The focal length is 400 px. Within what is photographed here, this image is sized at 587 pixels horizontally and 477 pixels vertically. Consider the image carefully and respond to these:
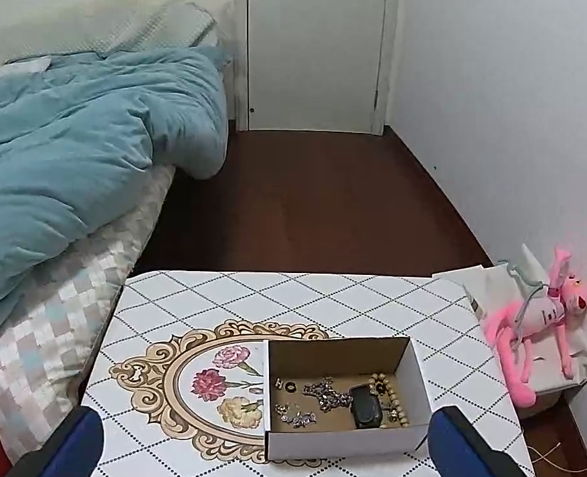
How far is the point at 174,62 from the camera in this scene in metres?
1.57

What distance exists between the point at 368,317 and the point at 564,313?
647 millimetres

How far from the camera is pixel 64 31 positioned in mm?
1826

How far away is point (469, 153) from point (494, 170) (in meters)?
0.21

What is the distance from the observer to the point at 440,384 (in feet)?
1.58

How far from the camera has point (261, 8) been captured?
2.01m

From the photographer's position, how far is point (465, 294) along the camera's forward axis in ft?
2.08

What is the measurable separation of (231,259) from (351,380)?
3.196ft

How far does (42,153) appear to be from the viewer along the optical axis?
601 millimetres

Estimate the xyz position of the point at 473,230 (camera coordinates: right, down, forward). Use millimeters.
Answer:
(726, -49, 1483)

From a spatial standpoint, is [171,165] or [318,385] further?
[171,165]

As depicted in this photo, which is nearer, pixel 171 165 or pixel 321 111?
pixel 171 165

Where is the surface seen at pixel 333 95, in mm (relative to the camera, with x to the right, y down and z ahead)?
(260, -902, 2368)

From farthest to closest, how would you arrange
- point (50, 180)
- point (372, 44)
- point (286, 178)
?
1. point (372, 44)
2. point (286, 178)
3. point (50, 180)

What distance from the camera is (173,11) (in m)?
1.86

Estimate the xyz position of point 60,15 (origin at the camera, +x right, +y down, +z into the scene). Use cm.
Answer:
(-131.5, -138.7, 177.6)

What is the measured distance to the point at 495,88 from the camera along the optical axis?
124.3 centimetres

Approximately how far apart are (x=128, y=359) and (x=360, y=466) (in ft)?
1.09

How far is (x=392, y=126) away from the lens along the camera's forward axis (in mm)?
2425

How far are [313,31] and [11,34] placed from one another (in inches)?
73.45

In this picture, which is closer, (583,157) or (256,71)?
(583,157)

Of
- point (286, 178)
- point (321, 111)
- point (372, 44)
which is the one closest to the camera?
point (286, 178)

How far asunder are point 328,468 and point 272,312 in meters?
0.25
